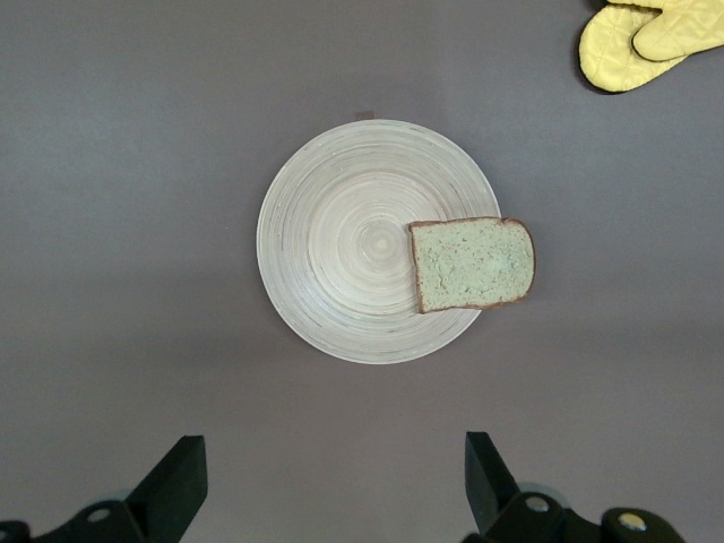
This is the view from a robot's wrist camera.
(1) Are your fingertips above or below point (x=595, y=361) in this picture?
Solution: below
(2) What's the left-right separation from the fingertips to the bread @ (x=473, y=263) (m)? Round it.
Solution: 0.14 metres right
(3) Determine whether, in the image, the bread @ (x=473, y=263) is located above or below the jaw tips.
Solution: above
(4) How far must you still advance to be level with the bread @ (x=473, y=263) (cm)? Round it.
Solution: 37 centimetres
